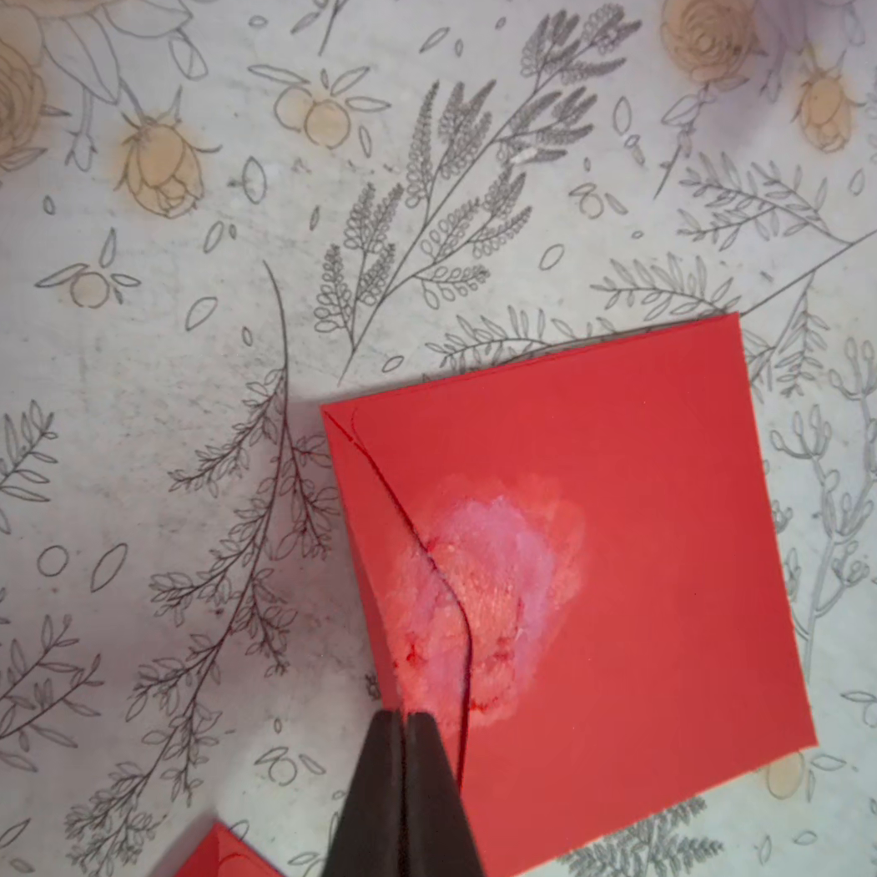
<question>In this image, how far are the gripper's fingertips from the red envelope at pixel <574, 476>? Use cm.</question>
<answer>Approximately 6.4 cm.</answer>
